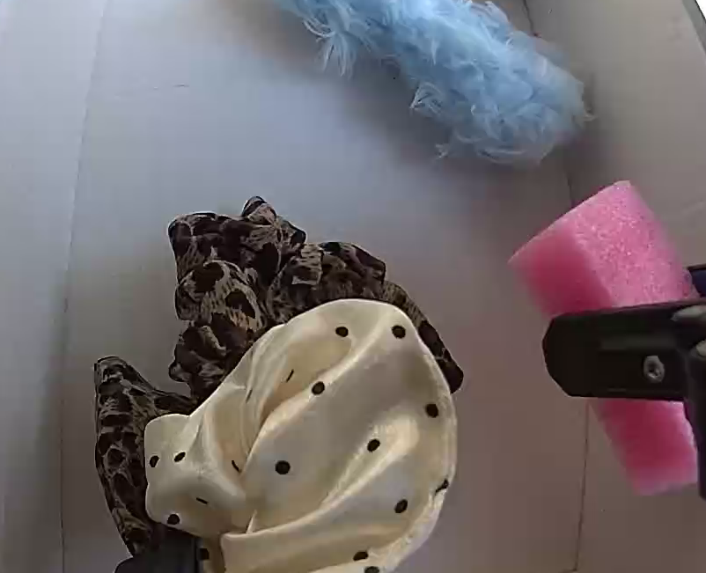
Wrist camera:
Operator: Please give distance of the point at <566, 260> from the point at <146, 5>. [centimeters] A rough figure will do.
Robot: 18 cm
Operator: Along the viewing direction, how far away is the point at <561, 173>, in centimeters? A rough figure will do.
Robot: 22 cm
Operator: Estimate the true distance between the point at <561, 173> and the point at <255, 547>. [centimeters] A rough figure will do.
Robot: 20 cm
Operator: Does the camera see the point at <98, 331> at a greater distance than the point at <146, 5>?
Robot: no
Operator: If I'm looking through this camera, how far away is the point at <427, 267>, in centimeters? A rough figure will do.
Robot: 19 cm
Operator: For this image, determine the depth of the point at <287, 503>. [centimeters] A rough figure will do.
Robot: 8 cm
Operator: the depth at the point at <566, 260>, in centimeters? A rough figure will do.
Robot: 12 cm
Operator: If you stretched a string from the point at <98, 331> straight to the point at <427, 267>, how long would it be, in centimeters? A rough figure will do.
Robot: 11 cm
